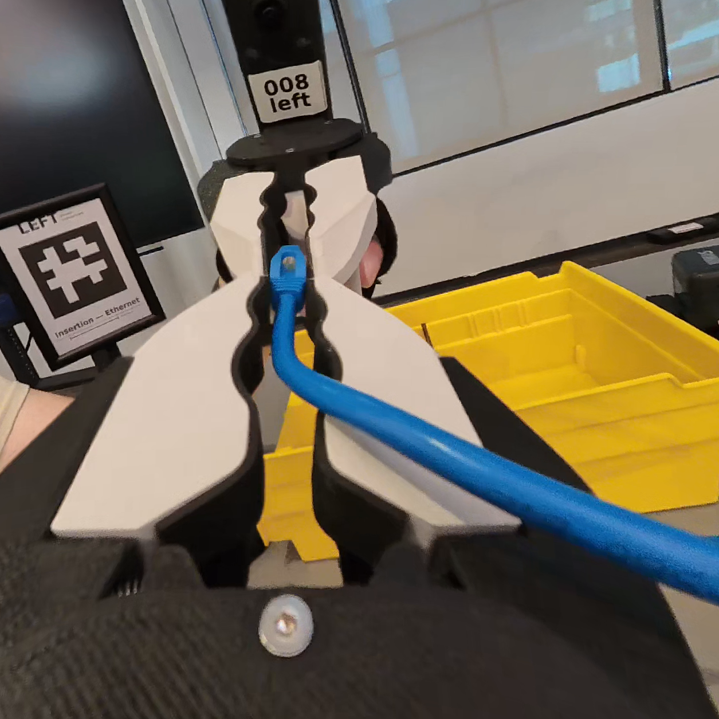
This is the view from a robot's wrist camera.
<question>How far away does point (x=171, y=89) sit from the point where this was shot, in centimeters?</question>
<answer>217.0 centimeters.</answer>
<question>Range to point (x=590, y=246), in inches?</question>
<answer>113.2 inches.</answer>
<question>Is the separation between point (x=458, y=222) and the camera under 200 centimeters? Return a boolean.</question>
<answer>False</answer>
